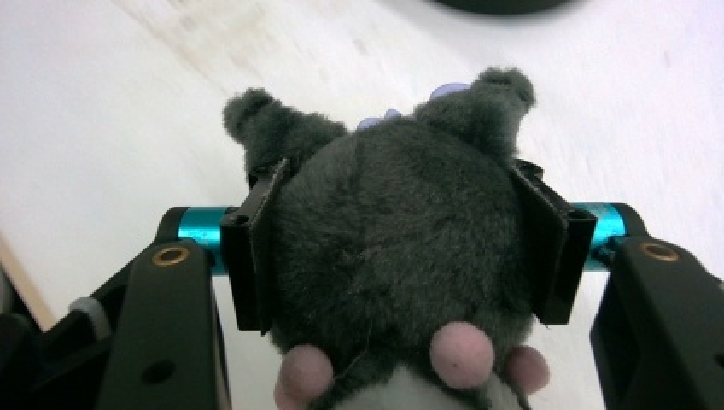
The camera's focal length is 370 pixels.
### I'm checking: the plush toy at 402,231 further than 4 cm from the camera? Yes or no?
Yes

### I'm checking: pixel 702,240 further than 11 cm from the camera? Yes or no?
Yes

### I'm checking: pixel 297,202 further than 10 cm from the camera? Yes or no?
No

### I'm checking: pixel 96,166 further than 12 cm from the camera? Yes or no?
Yes

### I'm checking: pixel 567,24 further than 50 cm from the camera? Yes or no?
No

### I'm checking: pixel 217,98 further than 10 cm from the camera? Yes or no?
Yes

